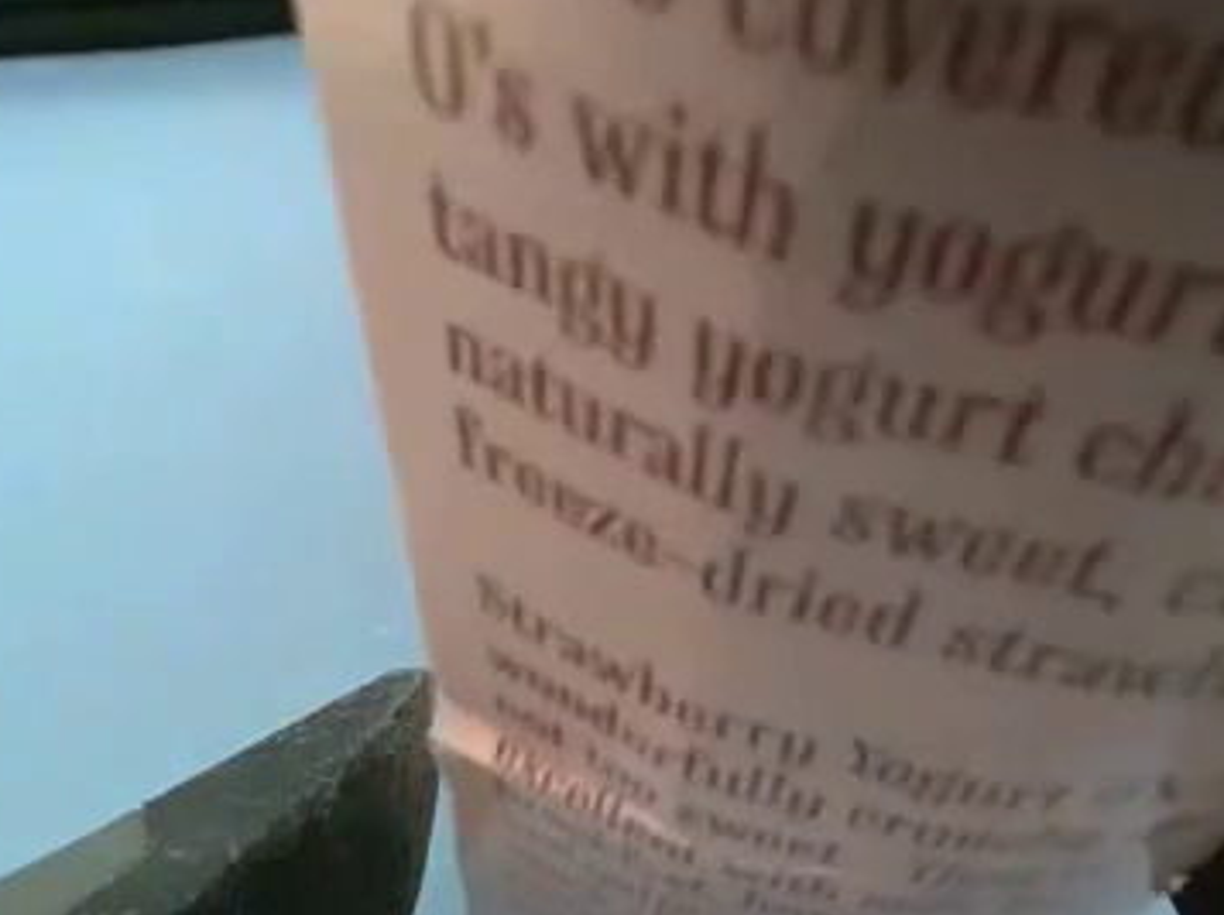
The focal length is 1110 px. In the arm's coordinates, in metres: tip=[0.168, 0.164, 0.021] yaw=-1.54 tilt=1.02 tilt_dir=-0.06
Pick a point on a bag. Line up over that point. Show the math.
Bag: pixel (941, 419)
Where the gripper would land: (716, 860)
Offset right in the picture: about -0.007 m (measured in the arm's xy plane; from this camera angle, the point appears right of the landing spot)
Offset up in the picture: about -0.021 m (measured in the arm's xy plane; from this camera angle, the point appears above the landing spot)
Picture right, in the arm's axes = (cos(yaw), sin(yaw)) = (cos(-1.54), sin(-1.54)) = (0.031, -1.000)
Picture up, in the arm's axes = (-sin(yaw), cos(yaw)) = (1.000, 0.031)
Move = offset right * picture right + offset up * picture up = -0.007 * (0.031, -1.000) + (-0.021) * (1.000, 0.031) = (-0.021, 0.006) m
Goal = tip + move = (0.168, 0.164) + (-0.021, 0.006) = (0.147, 0.170) m
Length of the move = sqrt((-0.021)^2 + 0.006^2) = 0.022 m
Lined up before the move (within 0.02 m)? 0.022 >= 0.02, so no
